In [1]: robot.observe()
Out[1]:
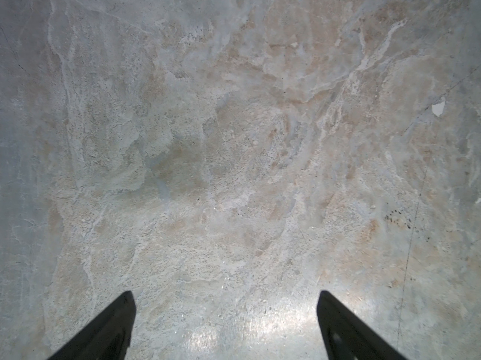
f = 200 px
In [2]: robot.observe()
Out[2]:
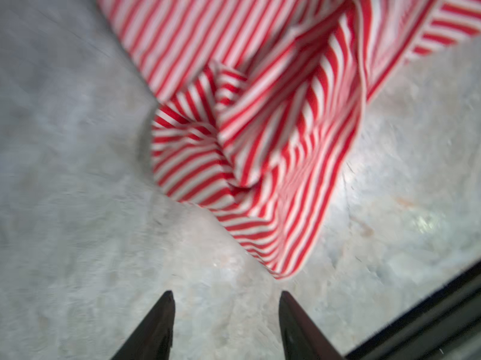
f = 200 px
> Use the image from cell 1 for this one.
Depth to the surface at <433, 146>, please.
The range from the camera to the surface at <433, 146> is 260 mm.
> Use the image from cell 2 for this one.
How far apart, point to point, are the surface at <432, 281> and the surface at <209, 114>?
Straight-line distance, the surface at <432, 281> to the surface at <209, 114>: 269 mm.
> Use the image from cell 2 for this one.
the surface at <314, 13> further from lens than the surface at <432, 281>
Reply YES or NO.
NO
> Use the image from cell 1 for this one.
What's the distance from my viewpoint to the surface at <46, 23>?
The estimated depth of the surface at <46, 23> from the camera is 211 mm.
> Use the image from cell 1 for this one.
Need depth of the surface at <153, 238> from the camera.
The surface at <153, 238> appears at a camera distance of 204 mm.
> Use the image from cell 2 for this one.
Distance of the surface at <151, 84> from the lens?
The surface at <151, 84> is at a depth of 161 mm.
